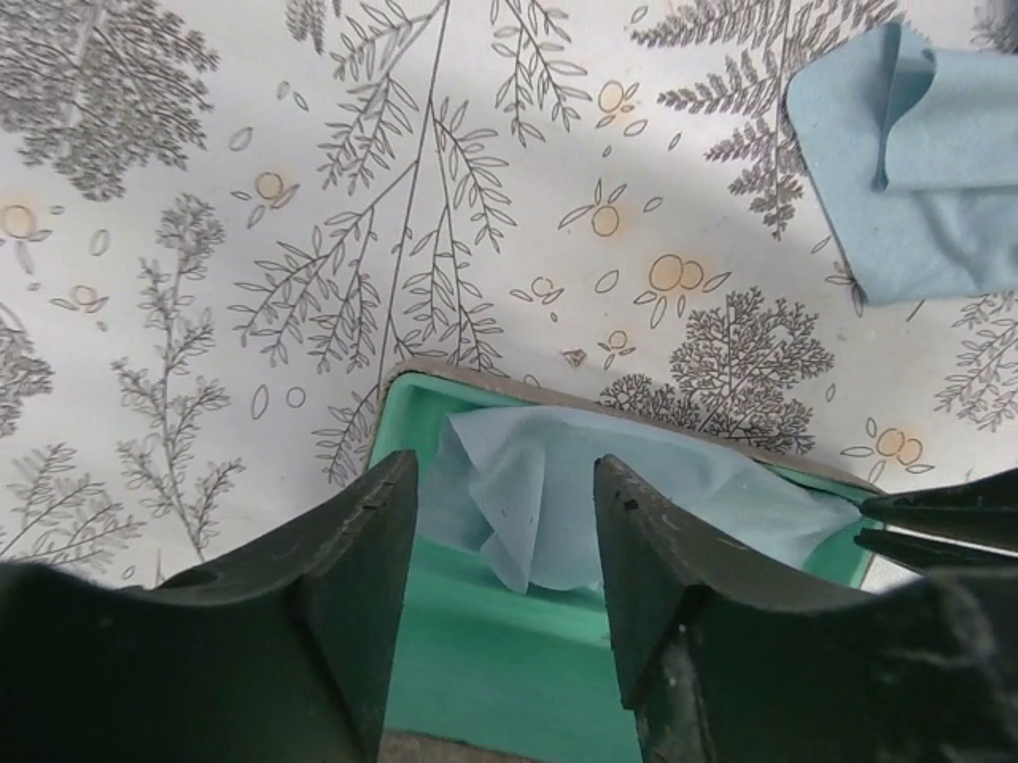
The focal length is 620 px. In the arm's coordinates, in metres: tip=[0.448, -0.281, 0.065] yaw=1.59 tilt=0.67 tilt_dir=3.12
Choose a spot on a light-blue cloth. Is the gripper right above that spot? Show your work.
Light-blue cloth: at (907, 126)
Spot straight below the gripper: (500, 434)
Error right in the picture ~ 0.114 m
Error up in the picture ~ 0.088 m
Picture right, in the arm's axes = (cos(yaw), sin(yaw)) = (cos(1.59), sin(1.59)) = (-0.019, 1.000)
Picture up, in the arm's axes = (-sin(yaw), cos(yaw)) = (-1.000, -0.019)
Move = error right * picture right + error up * picture up = 0.114 * (-0.019, 1.000) + 0.088 * (-1.000, -0.019) = (-0.090, 0.112) m
Target = tip + move = (0.448, -0.281) + (-0.090, 0.112) = (0.358, -0.169) m
Length of the move = sqrt((-0.090)**2 + 0.112**2) = 0.144 m
Lined up (within 0.02 m)? 0.144 >= 0.02, so no
